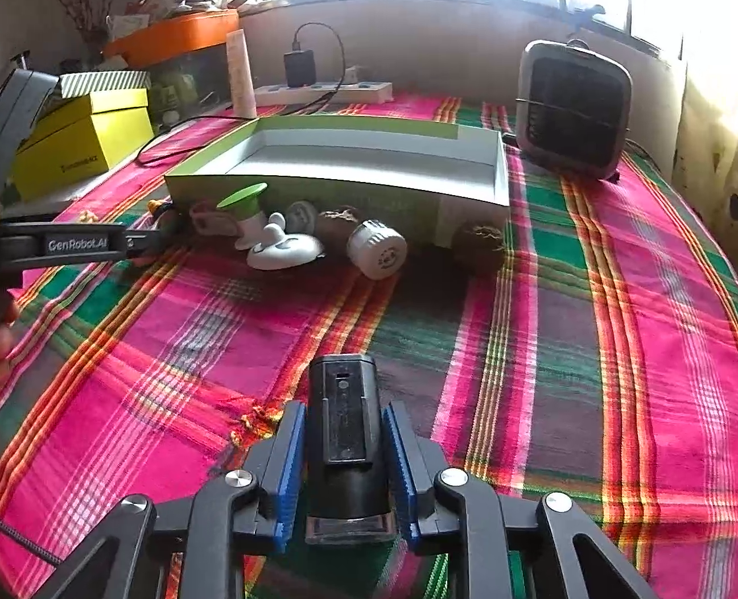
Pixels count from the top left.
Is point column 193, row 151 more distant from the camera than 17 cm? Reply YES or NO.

YES

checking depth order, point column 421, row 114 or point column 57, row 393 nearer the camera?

point column 57, row 393

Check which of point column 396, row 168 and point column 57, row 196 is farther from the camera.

point column 57, row 196

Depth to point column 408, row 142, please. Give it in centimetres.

30.1 cm

